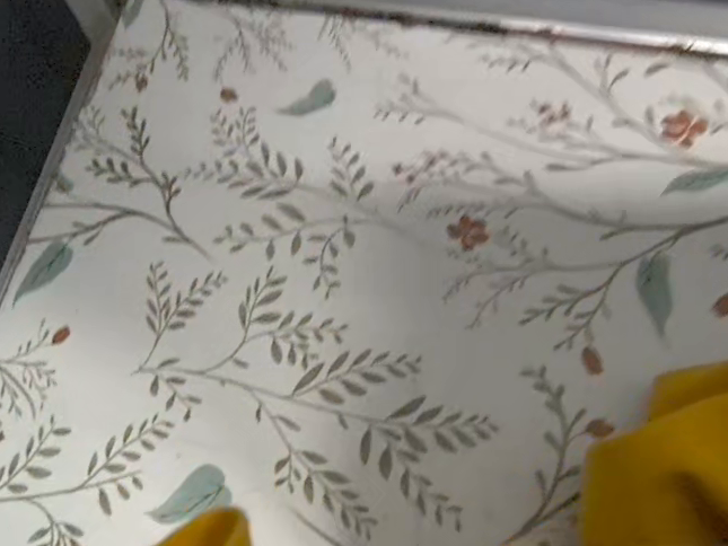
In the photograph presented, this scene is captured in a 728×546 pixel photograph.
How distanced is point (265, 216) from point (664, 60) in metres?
0.174

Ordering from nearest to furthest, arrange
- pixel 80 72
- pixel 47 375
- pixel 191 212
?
pixel 47 375
pixel 191 212
pixel 80 72

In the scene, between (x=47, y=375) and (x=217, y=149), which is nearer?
(x=47, y=375)

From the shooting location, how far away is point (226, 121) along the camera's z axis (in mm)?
337

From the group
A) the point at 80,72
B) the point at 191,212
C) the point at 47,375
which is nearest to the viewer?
the point at 47,375

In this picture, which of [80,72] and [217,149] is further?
[80,72]

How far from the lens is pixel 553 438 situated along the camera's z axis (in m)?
0.273

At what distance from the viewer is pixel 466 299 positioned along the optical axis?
0.970 feet

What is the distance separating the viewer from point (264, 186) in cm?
32.3

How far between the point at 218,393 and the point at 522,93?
171 millimetres

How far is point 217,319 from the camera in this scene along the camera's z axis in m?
0.301

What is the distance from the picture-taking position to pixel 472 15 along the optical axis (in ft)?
1.204

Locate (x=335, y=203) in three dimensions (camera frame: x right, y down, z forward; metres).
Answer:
(-0.013, -0.026, 0.317)

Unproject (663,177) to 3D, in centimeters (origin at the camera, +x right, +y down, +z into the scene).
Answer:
(11.3, -3.3, 30.9)

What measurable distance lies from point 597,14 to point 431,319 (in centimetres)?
16.3

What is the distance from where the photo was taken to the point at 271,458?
0.277 metres

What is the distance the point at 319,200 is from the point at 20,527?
0.169 metres

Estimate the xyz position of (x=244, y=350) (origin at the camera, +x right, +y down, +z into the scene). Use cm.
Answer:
(-4.8, 2.9, 29.5)

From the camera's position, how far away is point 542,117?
0.324 meters

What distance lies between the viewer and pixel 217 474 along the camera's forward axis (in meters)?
0.276

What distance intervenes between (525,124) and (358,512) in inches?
6.38

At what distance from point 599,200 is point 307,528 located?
16.3 centimetres
